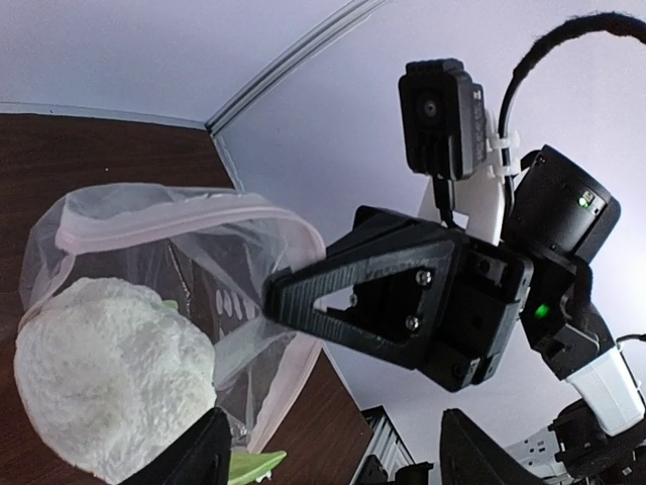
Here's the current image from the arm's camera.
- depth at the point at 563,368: 210 mm
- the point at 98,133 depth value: 392 mm
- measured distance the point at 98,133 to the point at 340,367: 614 mm
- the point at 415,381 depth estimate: 645 mm
